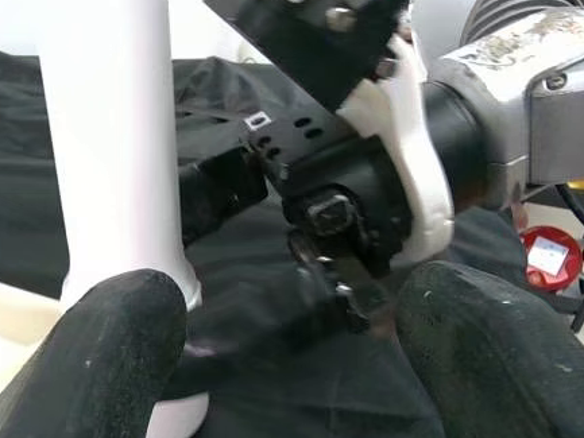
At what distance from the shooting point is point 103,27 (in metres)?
0.14

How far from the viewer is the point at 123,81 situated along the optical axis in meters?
0.15

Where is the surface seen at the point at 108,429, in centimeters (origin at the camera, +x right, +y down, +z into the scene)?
(-2.2, 2.5, 6.1)

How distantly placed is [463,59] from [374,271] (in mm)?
80

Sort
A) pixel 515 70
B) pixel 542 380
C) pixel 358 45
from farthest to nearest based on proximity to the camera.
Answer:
pixel 515 70 → pixel 358 45 → pixel 542 380

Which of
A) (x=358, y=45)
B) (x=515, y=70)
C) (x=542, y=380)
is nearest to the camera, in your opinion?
(x=542, y=380)

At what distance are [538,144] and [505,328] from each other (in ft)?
0.47

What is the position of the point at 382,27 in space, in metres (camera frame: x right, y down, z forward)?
(0.021, -0.046, 0.137)

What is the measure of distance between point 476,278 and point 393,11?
0.246 feet

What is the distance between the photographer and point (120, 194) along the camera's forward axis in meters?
0.16

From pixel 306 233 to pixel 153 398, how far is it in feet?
0.32

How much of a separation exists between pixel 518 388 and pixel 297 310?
3.91 inches

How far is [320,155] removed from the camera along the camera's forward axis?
0.555ft

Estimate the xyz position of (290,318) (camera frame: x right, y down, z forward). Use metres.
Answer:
(-0.001, 0.030, 0.160)

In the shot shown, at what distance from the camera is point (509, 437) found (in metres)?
0.07

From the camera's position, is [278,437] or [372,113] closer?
[372,113]

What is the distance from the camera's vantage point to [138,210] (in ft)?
0.52

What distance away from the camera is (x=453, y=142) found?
7.43 inches

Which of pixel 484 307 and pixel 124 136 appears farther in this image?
pixel 124 136

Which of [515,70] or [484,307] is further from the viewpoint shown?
[515,70]

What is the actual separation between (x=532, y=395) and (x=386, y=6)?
3.91 inches

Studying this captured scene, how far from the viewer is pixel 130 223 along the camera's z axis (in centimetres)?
15.9

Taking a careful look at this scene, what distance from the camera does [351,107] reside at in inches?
6.67
